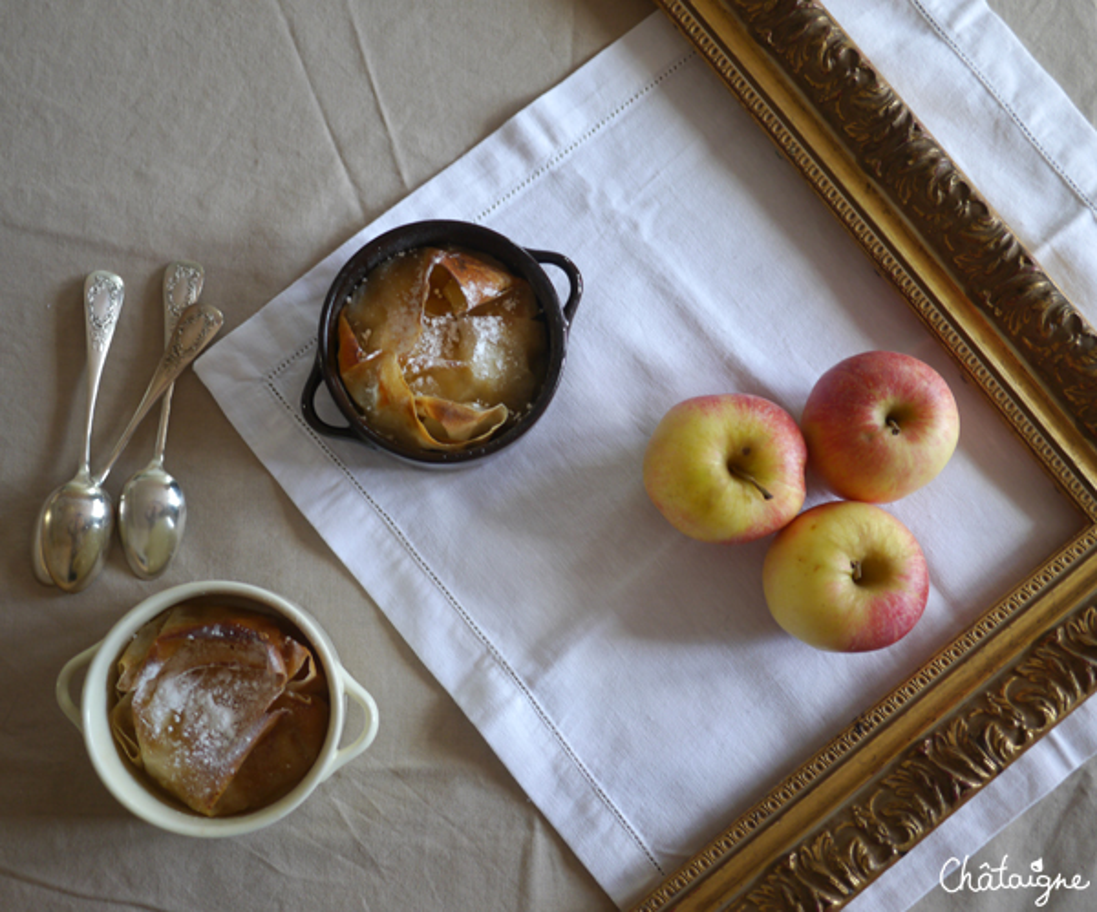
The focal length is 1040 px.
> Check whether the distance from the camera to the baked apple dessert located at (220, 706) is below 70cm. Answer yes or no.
Yes.
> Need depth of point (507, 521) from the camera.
About 50cm.
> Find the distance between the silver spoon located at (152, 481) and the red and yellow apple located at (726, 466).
About 26cm.
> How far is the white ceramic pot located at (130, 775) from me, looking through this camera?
About 44cm.
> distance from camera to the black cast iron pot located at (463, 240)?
About 47cm.
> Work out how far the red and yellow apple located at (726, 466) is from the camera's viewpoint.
About 47cm.
